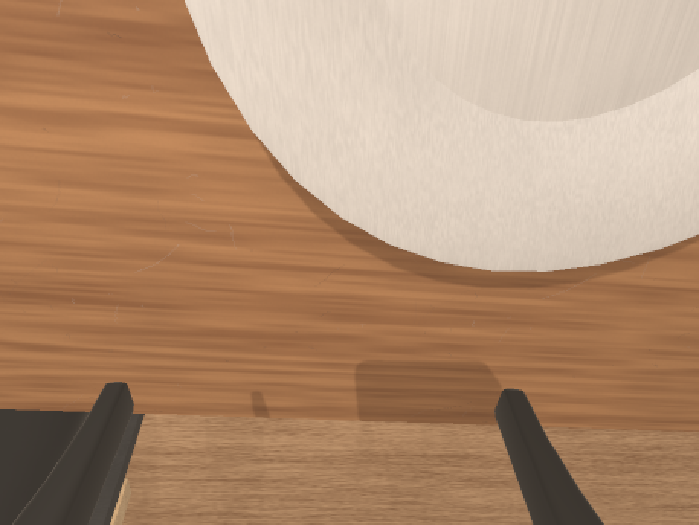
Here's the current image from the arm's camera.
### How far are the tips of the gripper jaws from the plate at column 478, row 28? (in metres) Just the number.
0.109

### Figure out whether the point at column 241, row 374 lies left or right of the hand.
left

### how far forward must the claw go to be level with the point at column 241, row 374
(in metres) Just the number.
0.071

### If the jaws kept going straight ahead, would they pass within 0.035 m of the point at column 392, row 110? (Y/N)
N.

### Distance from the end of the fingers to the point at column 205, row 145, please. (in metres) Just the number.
0.088

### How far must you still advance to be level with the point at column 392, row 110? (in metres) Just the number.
0.068

